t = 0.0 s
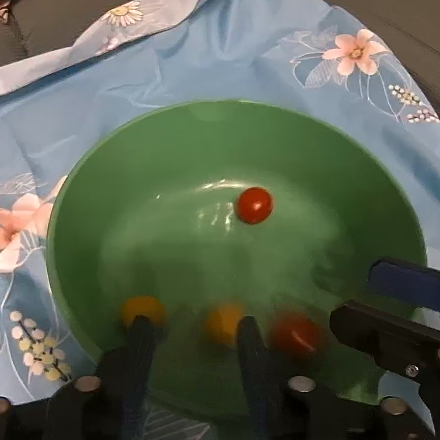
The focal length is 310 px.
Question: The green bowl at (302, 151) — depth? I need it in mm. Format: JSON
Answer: {"answer_mm": 220}

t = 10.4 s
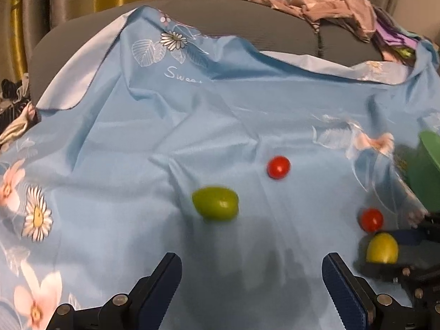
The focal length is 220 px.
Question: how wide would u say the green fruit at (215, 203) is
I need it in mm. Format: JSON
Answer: {"answer_mm": 41}

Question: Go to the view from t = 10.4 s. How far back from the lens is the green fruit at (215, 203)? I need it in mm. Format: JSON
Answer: {"answer_mm": 189}

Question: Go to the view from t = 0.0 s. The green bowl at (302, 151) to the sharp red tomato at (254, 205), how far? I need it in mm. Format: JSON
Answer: {"answer_mm": 56}

